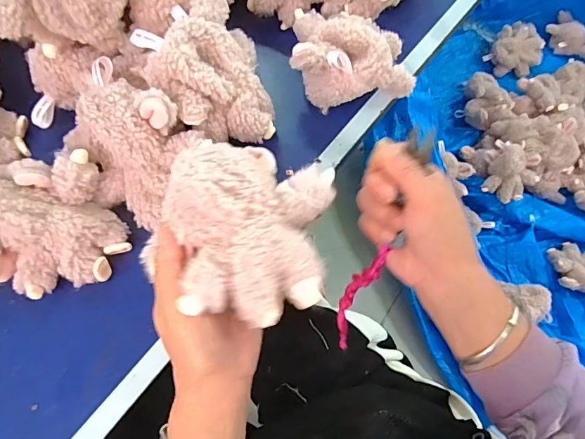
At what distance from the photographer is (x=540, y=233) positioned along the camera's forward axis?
36.32 inches

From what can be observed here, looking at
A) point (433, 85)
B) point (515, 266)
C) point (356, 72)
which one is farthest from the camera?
point (433, 85)

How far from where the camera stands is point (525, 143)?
0.905m

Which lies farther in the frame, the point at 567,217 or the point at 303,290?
the point at 567,217

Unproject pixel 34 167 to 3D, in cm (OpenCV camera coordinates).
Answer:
(-21.1, -4.2, 35.6)

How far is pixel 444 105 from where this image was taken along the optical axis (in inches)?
42.19

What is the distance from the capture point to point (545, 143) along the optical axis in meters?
0.903

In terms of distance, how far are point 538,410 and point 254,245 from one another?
0.256 m

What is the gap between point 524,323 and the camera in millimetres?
329

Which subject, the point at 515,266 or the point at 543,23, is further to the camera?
the point at 543,23

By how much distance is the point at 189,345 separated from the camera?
27.6 centimetres

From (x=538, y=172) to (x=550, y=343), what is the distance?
28.08 inches

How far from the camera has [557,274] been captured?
893 mm

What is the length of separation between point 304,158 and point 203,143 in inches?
4.30

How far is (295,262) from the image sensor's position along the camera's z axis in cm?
27.2

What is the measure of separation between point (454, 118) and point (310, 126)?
0.760 m

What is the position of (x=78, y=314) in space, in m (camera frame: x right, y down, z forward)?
(-0.181, 0.081, 0.363)

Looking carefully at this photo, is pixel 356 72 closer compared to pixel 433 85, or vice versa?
pixel 356 72

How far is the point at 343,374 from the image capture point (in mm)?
432

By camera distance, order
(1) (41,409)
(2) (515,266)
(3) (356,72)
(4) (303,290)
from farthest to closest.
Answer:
1. (2) (515,266)
2. (3) (356,72)
3. (1) (41,409)
4. (4) (303,290)

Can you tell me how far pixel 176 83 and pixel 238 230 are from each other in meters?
0.168

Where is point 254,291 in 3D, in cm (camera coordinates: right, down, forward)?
(-2.3, 4.5, 26.2)

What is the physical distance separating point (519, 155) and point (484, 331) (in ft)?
2.306
